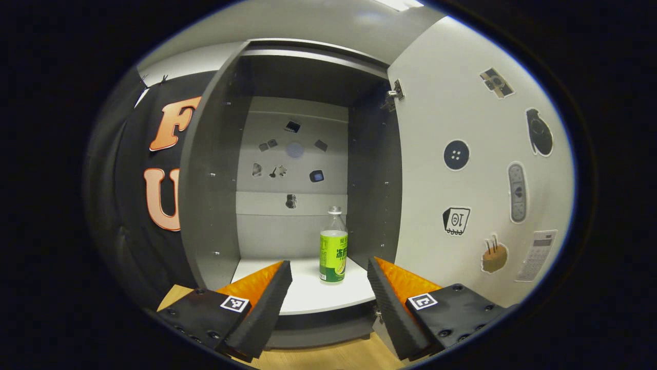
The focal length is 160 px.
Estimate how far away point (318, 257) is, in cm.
50.4
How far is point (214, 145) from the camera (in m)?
0.244
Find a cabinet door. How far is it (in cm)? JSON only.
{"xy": [462, 169], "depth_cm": 17.5}
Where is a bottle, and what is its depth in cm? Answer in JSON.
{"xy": [333, 247], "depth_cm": 32.8}
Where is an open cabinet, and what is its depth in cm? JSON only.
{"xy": [215, 169], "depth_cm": 26.9}
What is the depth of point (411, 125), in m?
0.270
